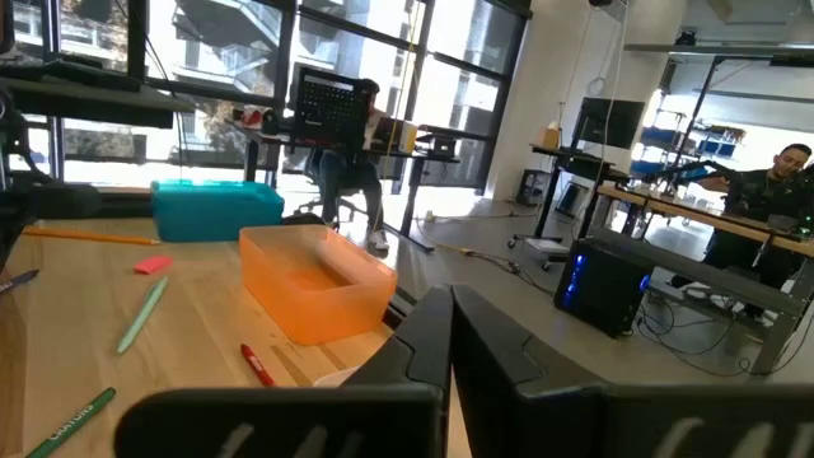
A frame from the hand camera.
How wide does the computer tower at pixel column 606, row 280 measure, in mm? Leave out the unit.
500
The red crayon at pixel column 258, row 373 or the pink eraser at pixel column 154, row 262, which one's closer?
red crayon
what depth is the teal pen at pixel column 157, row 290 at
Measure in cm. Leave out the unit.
45.8
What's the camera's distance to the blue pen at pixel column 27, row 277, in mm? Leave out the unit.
434
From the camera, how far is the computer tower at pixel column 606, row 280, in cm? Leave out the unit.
261.0
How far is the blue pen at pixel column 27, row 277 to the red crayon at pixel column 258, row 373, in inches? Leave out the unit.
11.5
